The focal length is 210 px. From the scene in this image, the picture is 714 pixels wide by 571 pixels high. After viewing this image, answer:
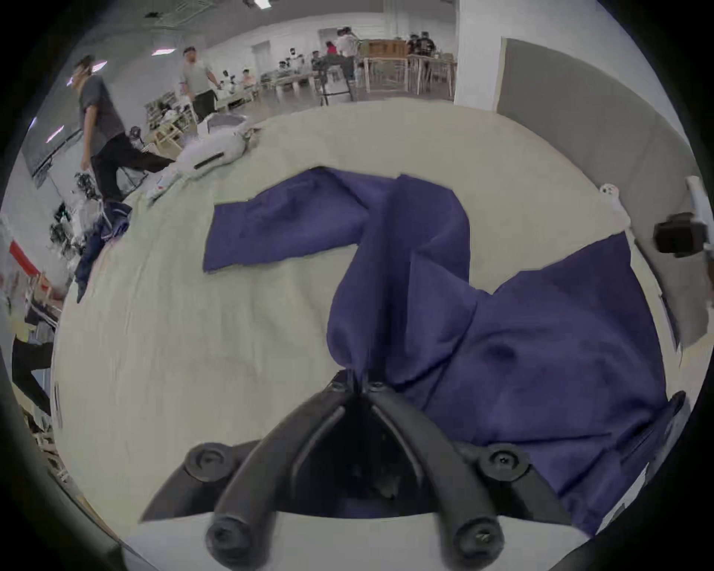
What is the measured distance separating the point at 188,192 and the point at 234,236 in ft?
0.829

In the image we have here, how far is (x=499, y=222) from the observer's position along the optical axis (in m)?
0.204

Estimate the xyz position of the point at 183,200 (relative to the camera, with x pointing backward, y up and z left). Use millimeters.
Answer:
(-293, 164, 335)

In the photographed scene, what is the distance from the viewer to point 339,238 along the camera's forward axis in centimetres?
19.5

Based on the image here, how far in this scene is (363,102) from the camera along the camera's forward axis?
0.525m

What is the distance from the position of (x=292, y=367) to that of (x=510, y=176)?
15.83 inches

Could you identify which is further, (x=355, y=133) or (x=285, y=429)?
(x=355, y=133)

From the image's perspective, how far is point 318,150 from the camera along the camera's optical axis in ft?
1.018

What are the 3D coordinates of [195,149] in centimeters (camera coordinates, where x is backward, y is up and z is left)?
(-28.6, 28.1, 33.1)

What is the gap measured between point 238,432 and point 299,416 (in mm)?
103

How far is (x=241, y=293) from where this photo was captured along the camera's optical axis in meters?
0.178

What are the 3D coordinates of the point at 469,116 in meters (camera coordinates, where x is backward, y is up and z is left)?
(-0.448, 0.522, -0.344)

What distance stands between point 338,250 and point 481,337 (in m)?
0.141

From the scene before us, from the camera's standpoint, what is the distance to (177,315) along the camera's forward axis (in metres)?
0.170

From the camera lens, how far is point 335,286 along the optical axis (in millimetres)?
175

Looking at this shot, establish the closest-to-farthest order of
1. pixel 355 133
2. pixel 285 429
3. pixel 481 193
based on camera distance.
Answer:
1. pixel 285 429
2. pixel 481 193
3. pixel 355 133

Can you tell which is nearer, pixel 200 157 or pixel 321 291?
pixel 321 291

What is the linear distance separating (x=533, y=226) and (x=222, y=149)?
1.796 feet

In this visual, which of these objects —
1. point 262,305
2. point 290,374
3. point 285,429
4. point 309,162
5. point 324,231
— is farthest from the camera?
point 309,162

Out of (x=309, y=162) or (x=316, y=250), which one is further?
(x=309, y=162)

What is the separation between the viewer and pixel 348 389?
0.294 feet

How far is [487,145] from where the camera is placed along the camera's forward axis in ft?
1.055

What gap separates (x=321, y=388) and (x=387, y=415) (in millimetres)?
78
